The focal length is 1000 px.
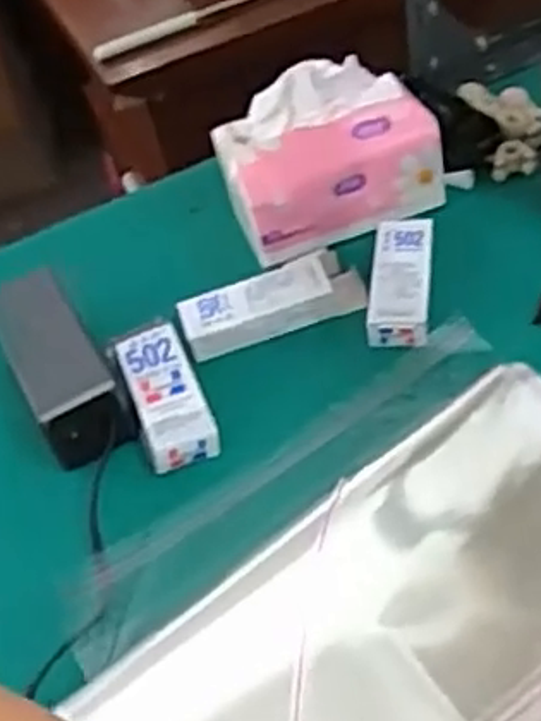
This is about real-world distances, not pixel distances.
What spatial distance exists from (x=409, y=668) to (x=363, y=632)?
0.030 meters

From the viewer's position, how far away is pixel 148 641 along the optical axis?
1.753 ft

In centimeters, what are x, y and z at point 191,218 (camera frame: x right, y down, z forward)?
(-6.0, -11.1, 78.6)

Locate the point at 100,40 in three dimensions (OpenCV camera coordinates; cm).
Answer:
(-16.9, -32.1, 101.0)

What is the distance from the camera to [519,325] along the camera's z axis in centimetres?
65.4

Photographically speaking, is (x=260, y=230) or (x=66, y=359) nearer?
(x=66, y=359)

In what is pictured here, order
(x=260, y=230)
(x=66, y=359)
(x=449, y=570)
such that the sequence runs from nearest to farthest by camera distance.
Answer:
1. (x=449, y=570)
2. (x=66, y=359)
3. (x=260, y=230)

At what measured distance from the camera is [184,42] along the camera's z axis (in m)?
1.025

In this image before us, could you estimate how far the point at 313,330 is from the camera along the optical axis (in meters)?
0.677

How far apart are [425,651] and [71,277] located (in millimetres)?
435

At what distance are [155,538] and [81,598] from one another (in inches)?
1.98

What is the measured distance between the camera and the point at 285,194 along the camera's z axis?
687 millimetres

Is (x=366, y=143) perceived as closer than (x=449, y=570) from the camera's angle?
No

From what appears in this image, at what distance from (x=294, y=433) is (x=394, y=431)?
0.219 feet

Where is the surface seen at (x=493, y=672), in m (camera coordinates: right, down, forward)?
(0.109, 0.151, 0.488)

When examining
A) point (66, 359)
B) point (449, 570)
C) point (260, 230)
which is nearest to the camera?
point (449, 570)

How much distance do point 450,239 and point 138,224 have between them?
0.246 m

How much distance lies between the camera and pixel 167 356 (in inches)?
26.16

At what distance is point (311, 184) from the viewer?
27.13 inches

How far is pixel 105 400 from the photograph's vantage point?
2.028 ft

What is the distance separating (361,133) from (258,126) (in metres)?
0.080

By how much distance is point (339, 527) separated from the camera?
552 mm
